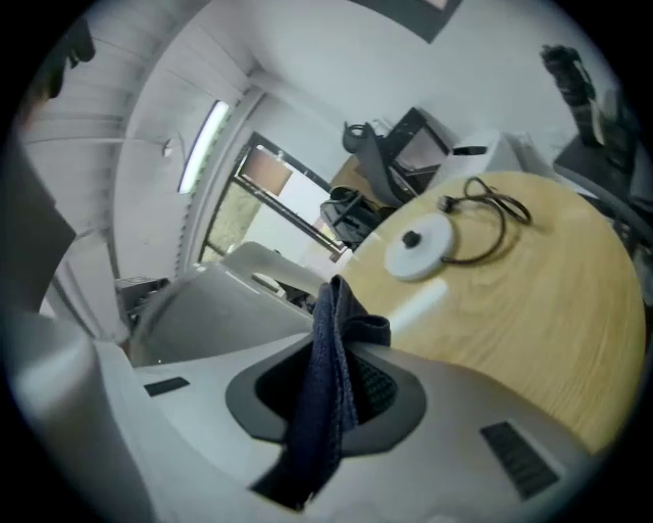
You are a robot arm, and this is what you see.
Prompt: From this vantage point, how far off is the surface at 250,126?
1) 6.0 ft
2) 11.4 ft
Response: 1)

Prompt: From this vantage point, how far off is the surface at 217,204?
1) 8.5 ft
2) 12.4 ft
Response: 1)

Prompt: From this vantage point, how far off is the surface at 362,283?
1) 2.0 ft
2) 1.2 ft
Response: 2)

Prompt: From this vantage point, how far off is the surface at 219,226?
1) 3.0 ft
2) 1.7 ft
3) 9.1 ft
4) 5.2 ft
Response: 3)

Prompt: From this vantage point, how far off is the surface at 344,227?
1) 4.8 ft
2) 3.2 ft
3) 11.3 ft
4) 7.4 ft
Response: 2)

